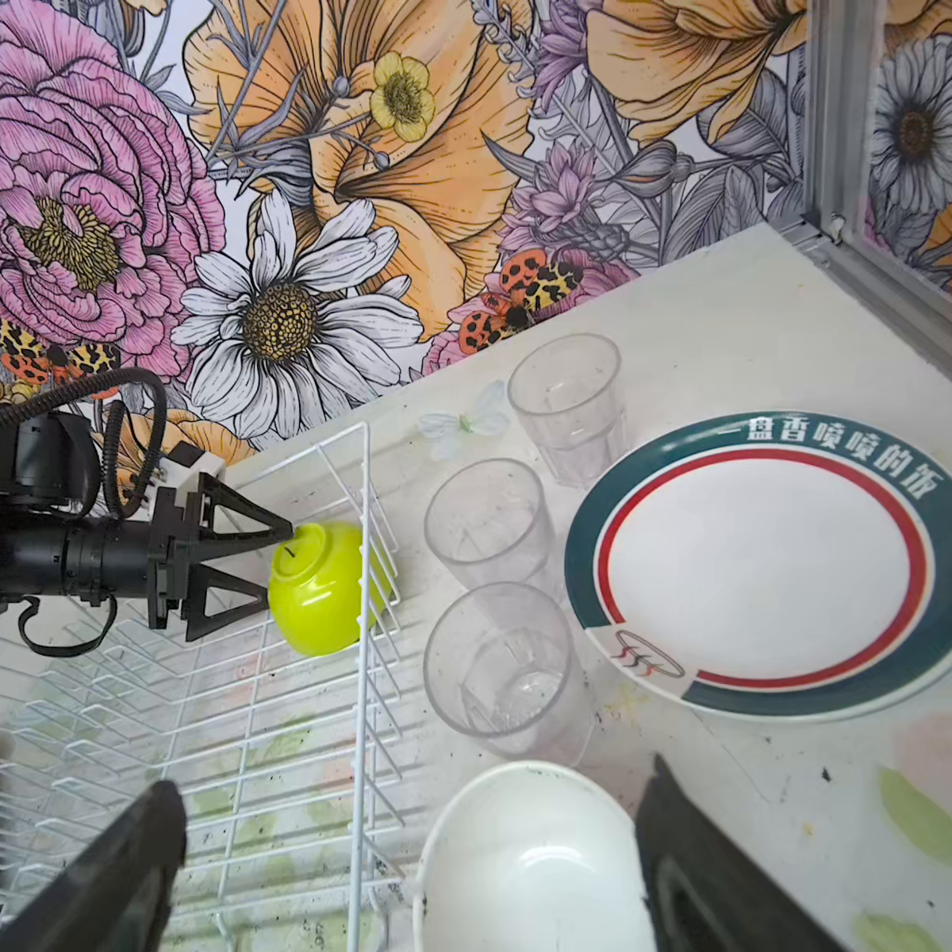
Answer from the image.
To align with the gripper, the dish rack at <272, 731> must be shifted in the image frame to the right.
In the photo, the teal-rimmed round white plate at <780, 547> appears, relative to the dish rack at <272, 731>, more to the right.
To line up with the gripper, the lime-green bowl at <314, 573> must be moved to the right in this image.
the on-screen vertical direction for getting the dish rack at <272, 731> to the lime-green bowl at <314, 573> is up
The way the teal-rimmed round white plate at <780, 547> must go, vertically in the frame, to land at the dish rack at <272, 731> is down.
